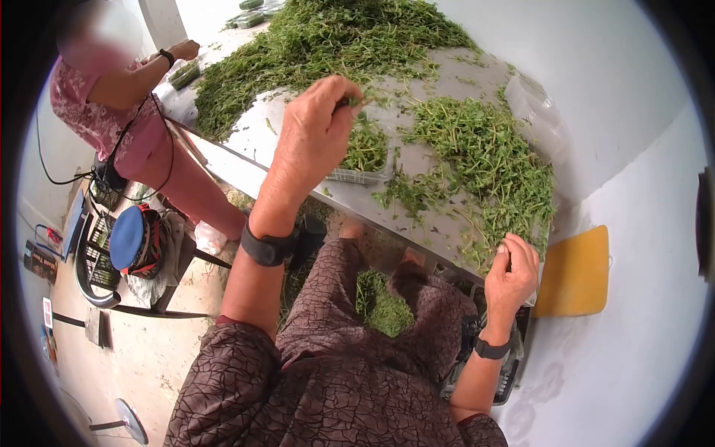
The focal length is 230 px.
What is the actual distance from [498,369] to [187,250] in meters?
0.91

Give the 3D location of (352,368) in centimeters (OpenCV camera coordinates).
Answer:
(-1.8, 19.7, 26.8)

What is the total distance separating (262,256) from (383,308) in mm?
854

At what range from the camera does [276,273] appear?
23.7 cm

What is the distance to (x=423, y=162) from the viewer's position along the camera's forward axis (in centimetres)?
36.6

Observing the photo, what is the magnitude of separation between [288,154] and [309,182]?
30mm

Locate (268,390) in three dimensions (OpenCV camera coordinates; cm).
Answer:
(-9.7, 16.6, 16.8)

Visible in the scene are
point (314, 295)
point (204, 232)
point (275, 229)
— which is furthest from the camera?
point (204, 232)

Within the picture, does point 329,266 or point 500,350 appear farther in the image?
point 329,266

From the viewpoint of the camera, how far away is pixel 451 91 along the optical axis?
0.44 meters

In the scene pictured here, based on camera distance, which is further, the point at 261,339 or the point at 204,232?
the point at 204,232

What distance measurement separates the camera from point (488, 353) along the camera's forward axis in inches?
10.35

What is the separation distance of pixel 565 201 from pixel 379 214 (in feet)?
3.64

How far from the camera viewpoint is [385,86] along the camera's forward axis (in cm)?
42.9

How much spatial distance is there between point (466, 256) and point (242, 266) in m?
0.29

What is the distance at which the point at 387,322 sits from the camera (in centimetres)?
92.9

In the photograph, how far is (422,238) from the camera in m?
0.31

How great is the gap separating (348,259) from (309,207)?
21.58 inches

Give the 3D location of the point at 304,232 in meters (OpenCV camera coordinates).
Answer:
(-0.067, 0.009, 0.244)

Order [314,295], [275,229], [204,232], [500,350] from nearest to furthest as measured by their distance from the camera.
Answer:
1. [275,229]
2. [500,350]
3. [314,295]
4. [204,232]

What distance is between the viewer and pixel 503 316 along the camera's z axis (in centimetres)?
25.7

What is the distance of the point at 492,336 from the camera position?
0.869 feet

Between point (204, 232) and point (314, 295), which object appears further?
point (204, 232)
